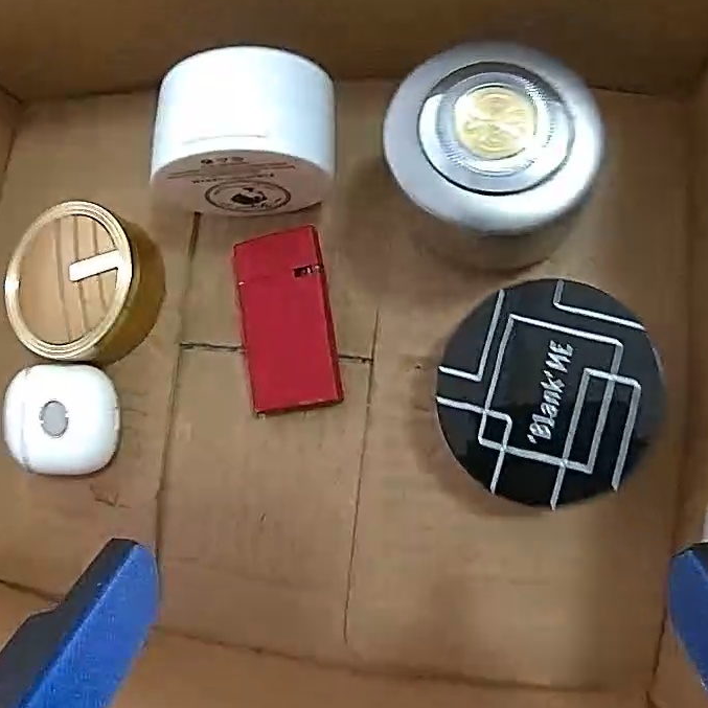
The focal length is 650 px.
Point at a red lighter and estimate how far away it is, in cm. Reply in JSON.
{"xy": [287, 321], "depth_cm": 23.6}
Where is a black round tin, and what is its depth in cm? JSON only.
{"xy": [548, 392], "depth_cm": 19.9}
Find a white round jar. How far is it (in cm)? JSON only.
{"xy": [242, 128], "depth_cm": 18.7}
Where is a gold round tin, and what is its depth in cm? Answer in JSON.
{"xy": [83, 279], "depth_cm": 22.1}
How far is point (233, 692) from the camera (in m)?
0.195
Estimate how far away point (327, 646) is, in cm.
22.8
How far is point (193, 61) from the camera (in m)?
0.189
